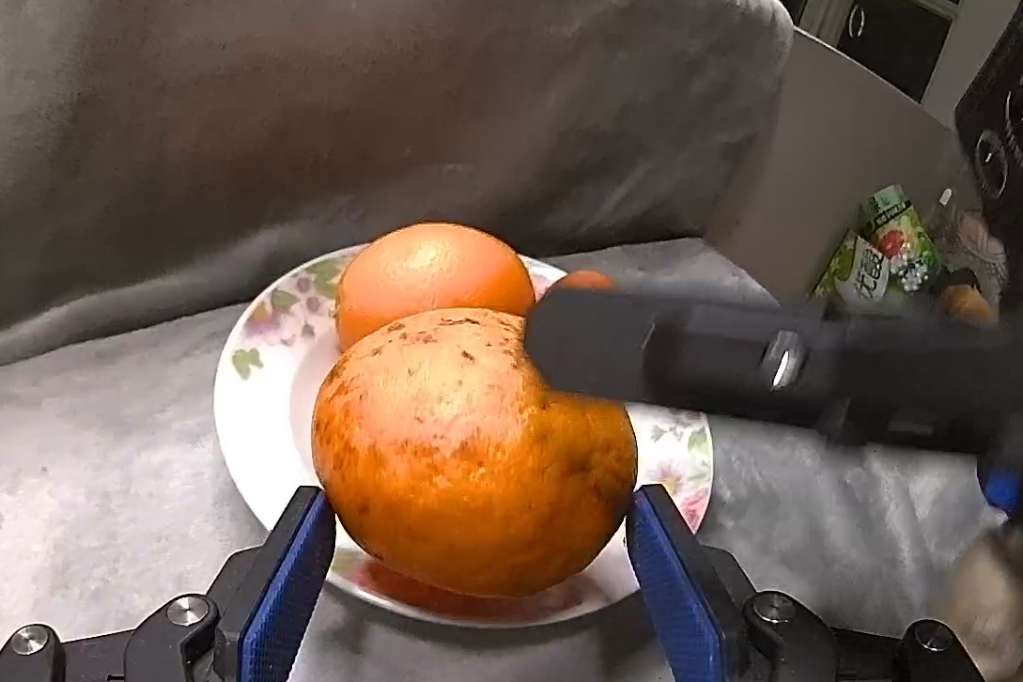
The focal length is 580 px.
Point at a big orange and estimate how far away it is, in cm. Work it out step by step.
Pixel: (432, 266)
Opposite edges: (337, 294), (519, 259)
Size in the image = √((519 - 337)² + (294 - 259)²) = 185 px
Physical size ≈ 6.7 cm
Depth = focal length × physical size / size in the image = 580 × 6.7 / 185 = 21.0 cm
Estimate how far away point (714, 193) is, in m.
0.386
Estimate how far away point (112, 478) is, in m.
0.164
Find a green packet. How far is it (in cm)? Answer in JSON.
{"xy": [891, 223], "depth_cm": 55.8}
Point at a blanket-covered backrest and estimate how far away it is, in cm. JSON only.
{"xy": [51, 91], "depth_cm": 14.2}
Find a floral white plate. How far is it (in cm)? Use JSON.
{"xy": [281, 350], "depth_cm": 20.1}
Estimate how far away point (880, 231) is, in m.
0.571
